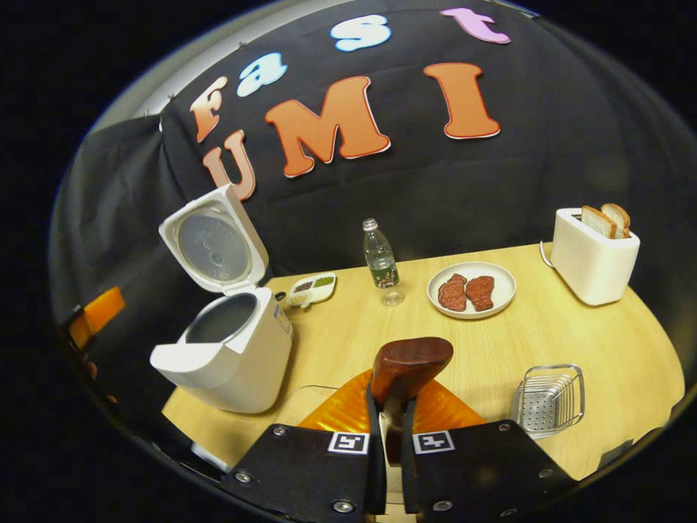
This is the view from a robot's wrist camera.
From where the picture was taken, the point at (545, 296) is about 0.35 metres away.
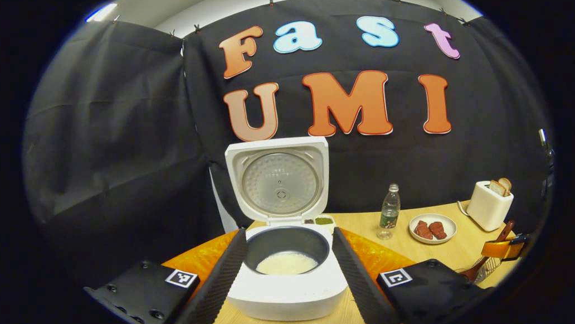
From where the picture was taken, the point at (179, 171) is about 0.83 metres away.
